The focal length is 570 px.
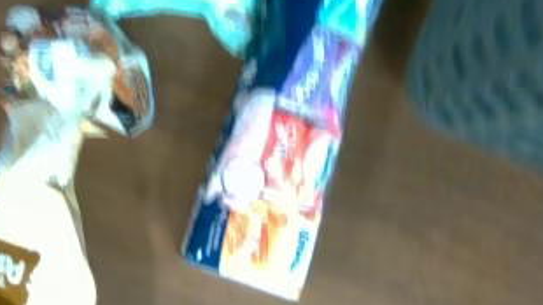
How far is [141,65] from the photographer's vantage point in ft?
1.217

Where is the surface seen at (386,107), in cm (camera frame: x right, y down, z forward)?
(8.1, -3.2, 43.6)

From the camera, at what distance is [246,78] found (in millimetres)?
382

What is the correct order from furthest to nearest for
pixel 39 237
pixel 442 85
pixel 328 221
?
pixel 328 221 → pixel 442 85 → pixel 39 237

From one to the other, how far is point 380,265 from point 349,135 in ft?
0.313

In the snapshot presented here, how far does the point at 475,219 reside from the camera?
1.448 feet

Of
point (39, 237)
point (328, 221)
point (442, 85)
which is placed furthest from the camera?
point (328, 221)

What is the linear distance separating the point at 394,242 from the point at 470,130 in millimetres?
93

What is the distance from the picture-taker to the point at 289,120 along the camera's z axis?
1.161 feet

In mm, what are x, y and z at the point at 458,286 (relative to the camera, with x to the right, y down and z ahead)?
(132, 97, 432)

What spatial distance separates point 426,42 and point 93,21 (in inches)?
8.82

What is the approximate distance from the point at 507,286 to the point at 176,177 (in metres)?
0.253

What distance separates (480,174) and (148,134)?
0.245 metres

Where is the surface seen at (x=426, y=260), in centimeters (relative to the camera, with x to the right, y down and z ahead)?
(10.9, 7.8, 42.9)

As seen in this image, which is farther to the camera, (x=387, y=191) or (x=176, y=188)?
(x=387, y=191)

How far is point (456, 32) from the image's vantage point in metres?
0.364

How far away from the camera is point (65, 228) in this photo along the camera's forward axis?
0.326 m

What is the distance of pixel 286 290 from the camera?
349 mm

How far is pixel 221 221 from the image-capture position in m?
0.342

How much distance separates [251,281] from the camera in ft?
1.133

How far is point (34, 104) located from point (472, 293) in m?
0.335

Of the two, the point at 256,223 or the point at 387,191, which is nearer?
the point at 256,223

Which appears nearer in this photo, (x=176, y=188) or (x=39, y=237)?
(x=39, y=237)
